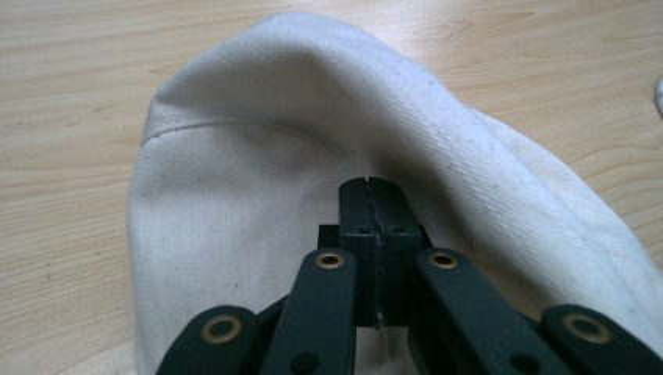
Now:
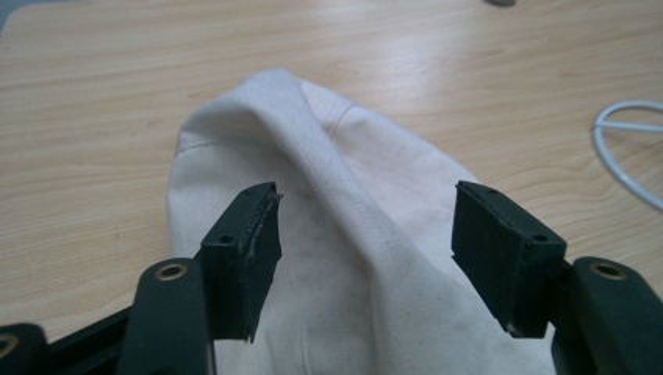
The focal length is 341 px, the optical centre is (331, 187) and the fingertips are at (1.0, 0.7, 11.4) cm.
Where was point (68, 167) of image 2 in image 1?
out of view
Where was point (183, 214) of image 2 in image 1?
[159, 241]
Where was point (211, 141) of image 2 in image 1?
[207, 120]
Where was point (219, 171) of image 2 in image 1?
[219, 168]
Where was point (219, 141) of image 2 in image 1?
[219, 120]
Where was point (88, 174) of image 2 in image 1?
[2, 184]
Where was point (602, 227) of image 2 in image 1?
out of view
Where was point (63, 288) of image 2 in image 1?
out of view
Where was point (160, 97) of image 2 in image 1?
[112, 75]
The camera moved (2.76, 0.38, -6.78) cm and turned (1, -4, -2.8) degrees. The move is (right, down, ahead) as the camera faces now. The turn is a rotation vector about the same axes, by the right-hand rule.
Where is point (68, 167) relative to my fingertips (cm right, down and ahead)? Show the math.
In image 1: out of view, so can't triangulate
Estimated depth: about 24.4 cm
Right of the camera: about -19.1 cm
Down from the camera: about -1.4 cm
From the fingertips = (right, down, depth) - fingertips = (-19.1, -1.4, 24.4) - (1.0, 0.7, 11.4) = (-20.1, -2.1, 13.0) cm
Would the fingertips close on that exact spot? no
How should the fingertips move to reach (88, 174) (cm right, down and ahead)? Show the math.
In image 1: (2, 184)
Lens distortion: small
Corrected for the turn = (2, 184) rotated by (-1, 4, 2.8) degrees = (46, 175)
Shift in x = 46 - 88 = -42 px
Pixels from centre = 46 - 331 = -285 px
Depth = (focal length * move right - pixels from centre * move ahead) / shift = (341 * 2.76 - (-285) * (-6.78)) / (-42) = (941.16 - 1932.3) / (-42) = -991.14 / (-42) = 23.6 cm
Right of the camera: about -17.1 cm
Down from the camera: about -0.9 cm
From the fingertips = (right, down, depth) - fingertips = (-17.1, -0.9, 23.6) - (1.0, 0.7, 11.4) = (-18.1, -1.6, 12.2) cm
Would the fingertips close on that exact spot? no
